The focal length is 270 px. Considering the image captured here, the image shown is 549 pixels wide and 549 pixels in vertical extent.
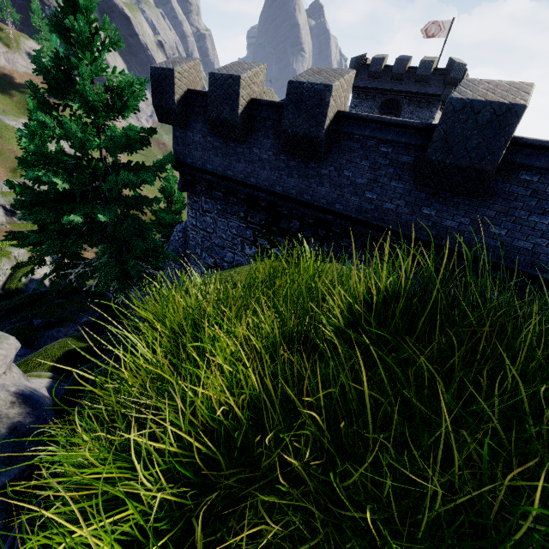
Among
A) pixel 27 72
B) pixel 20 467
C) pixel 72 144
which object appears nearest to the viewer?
pixel 20 467

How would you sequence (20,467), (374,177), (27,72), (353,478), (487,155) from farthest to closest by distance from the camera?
1. (27,72)
2. (374,177)
3. (487,155)
4. (20,467)
5. (353,478)

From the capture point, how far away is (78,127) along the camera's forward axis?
817 cm

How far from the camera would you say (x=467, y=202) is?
6492mm

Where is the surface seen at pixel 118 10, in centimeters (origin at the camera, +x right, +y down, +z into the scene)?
(-4445, -7531, 7838)

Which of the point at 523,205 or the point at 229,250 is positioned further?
the point at 229,250

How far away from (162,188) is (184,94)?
1537 cm

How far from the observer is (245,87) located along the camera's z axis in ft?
27.5

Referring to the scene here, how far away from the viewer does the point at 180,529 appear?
1412mm

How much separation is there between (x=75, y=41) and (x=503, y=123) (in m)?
11.1

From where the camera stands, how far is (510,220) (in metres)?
6.16

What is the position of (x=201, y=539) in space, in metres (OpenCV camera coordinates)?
(-0.34, 1.24, 1.28)

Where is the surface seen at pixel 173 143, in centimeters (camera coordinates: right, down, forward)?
(-416, -540, 1134)

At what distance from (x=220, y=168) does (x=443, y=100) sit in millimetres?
29955

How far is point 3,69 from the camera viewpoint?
5541cm

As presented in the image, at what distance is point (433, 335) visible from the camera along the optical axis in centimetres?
159

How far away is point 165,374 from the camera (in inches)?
80.0

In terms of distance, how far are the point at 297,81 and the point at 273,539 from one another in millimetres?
8724

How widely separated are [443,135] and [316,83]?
3352mm

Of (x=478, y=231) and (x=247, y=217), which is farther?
(x=247, y=217)

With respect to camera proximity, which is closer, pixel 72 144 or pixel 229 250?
pixel 72 144

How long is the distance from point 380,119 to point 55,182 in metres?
9.55

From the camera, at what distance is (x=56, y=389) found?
4.86 metres
